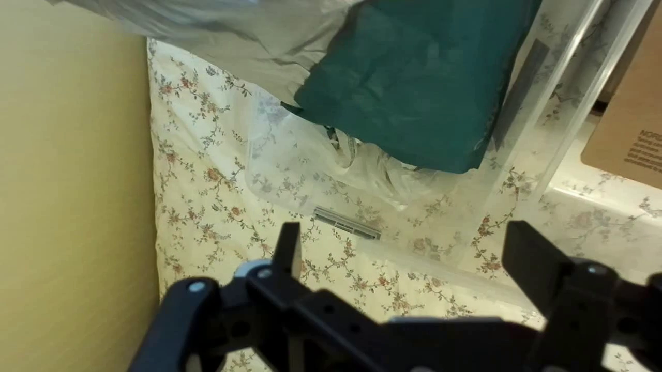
Operator: the depth at the wall @ (73, 181)? (in centimeters)
Robot: 92.1 centimeters
Operator: the depth at point (94, 333)? (in centimeters)
Robot: 116.0 centimeters
Operator: the depth at point (472, 289)? (in centimeters)
Robot: 86.3 centimeters
Operator: the depth at point (346, 39)? (in centimeters)
Robot: 44.6 centimeters
Operator: the depth at point (443, 76)? (in centimeters)
Robot: 44.9 centimeters
Operator: the depth at point (471, 26)? (in centimeters)
Robot: 40.6 centimeters
Operator: Estimate, in the real 3D scene, the distance from the wall @ (73, 181) to point (581, 223). (in centimeters)
Robot: 112.7 centimeters
